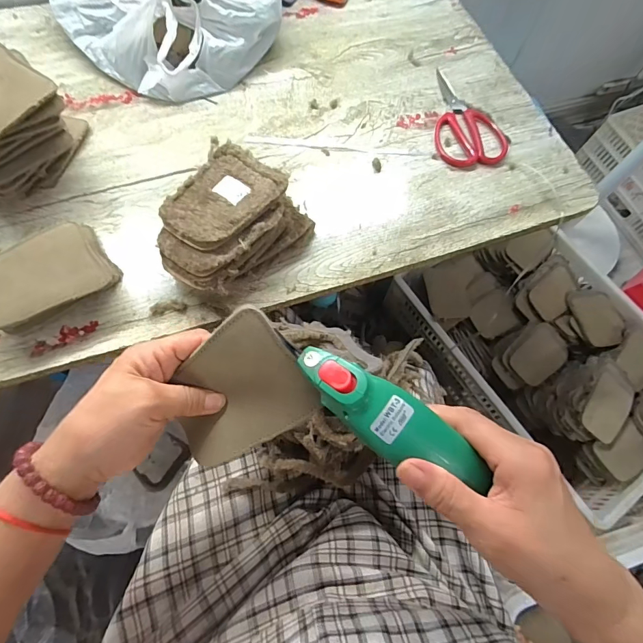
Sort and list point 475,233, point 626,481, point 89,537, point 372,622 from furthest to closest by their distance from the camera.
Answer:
1. point 626,481
2. point 89,537
3. point 475,233
4. point 372,622

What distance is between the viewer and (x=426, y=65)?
62.9 centimetres

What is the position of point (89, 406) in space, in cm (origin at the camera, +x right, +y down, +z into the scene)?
(-14.1, 5.2, 24.1)

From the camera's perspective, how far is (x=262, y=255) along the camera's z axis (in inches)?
17.50

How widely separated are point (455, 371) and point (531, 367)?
0.530ft

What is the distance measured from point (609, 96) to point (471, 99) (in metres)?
1.16

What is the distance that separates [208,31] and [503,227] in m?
0.47

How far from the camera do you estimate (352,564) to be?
35.5 centimetres

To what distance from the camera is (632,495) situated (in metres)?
0.72

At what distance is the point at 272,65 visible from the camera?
0.61 meters

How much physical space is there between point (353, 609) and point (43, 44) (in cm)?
83.0

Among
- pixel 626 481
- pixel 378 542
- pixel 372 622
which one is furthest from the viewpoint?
pixel 626 481

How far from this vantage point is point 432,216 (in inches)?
20.25

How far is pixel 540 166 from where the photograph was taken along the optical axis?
0.56 metres

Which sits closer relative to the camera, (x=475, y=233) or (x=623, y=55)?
(x=475, y=233)

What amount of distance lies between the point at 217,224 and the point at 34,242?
7.56 inches

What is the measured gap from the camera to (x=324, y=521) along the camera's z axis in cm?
40.1

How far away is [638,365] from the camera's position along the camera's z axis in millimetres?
837

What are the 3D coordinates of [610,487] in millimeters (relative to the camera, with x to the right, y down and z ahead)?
(585, 336, 807)

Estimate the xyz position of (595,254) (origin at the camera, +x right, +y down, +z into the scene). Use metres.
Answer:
(0.768, -0.188, 1.113)

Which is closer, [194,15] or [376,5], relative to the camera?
[194,15]

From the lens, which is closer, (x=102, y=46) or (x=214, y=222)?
(x=214, y=222)

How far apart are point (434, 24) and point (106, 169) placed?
1.922 feet
